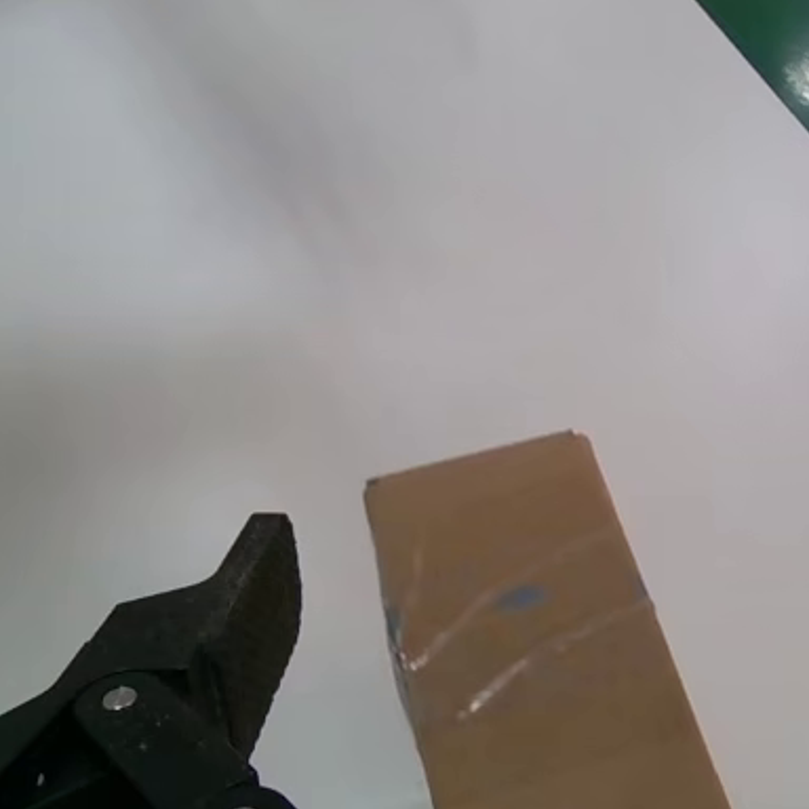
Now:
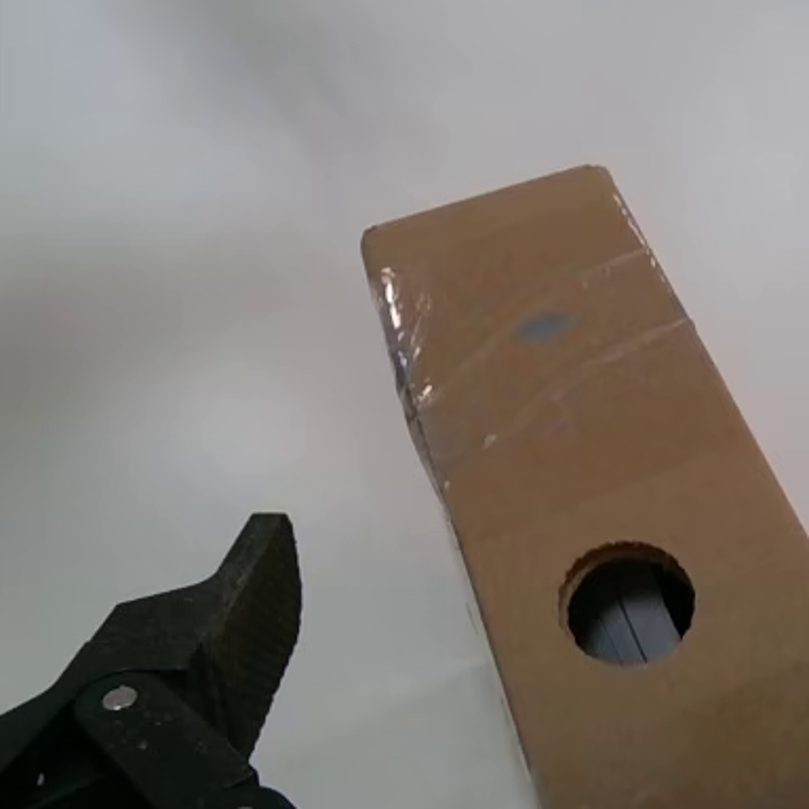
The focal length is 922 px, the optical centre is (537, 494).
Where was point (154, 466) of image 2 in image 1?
[143, 571]
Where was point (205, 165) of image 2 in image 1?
[213, 273]
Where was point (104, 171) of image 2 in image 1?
[115, 271]
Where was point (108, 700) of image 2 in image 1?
on the gripper
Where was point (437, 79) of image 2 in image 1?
[440, 207]
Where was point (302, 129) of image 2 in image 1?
[309, 245]
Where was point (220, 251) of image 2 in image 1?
[221, 360]
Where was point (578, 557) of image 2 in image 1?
out of view
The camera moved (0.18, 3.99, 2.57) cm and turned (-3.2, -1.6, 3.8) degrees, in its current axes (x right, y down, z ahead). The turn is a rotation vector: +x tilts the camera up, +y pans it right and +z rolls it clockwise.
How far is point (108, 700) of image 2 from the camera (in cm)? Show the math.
In image 1: it moves with the camera, so can't triangulate
Depth by eye ≈ 10.0 cm
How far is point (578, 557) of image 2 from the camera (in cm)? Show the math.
In image 1: out of view, so can't triangulate
Depth by eye ≈ 14.0 cm
